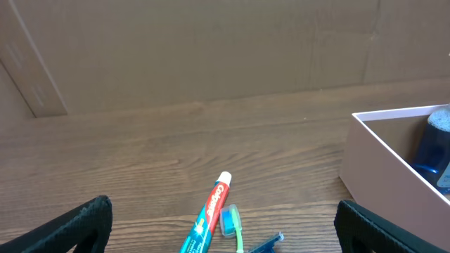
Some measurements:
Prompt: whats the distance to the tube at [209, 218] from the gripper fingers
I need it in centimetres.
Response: 19.3cm.

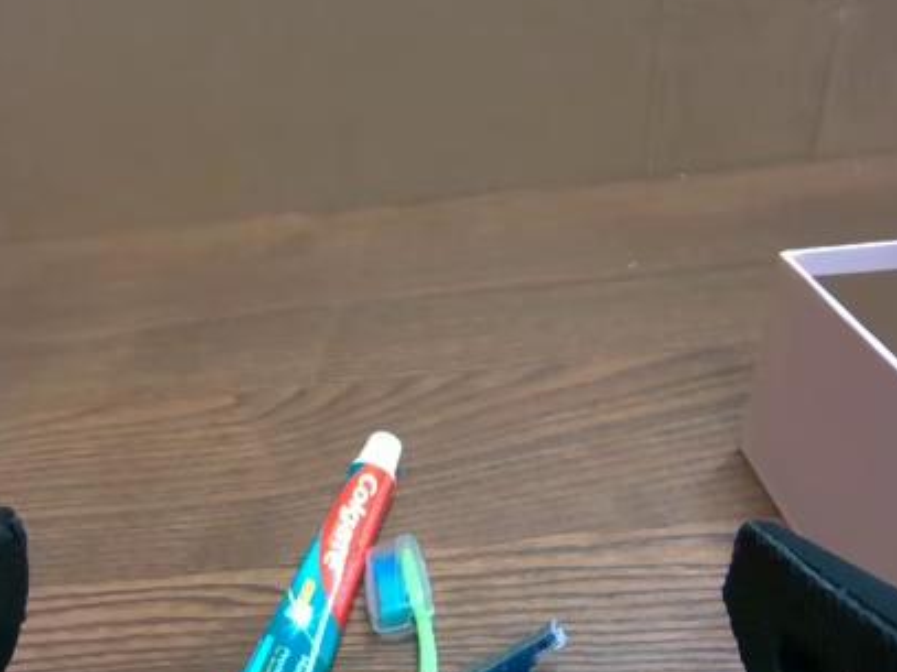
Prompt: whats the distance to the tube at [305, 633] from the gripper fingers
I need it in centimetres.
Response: 18.2cm.

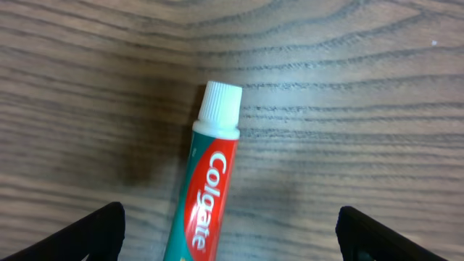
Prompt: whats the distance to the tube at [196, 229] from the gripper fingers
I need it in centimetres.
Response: 1.8cm.

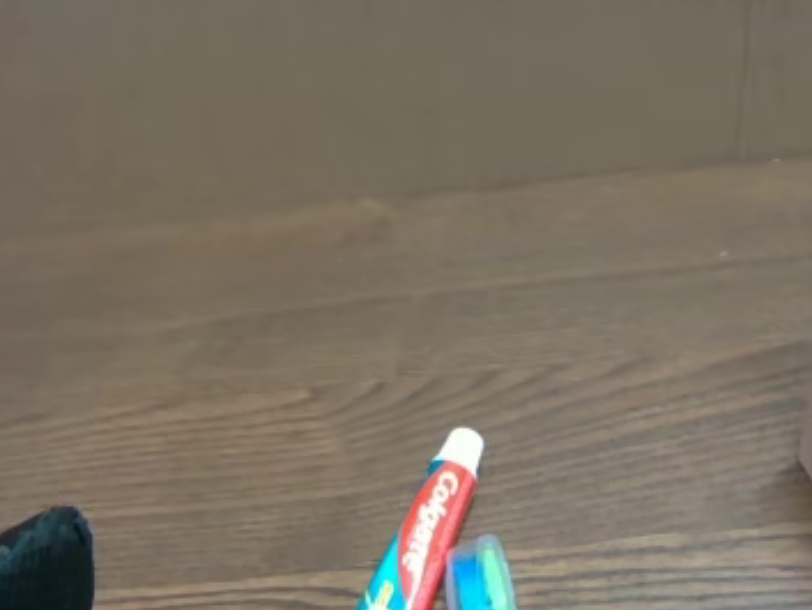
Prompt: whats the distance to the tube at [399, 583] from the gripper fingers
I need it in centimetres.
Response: 19.1cm.

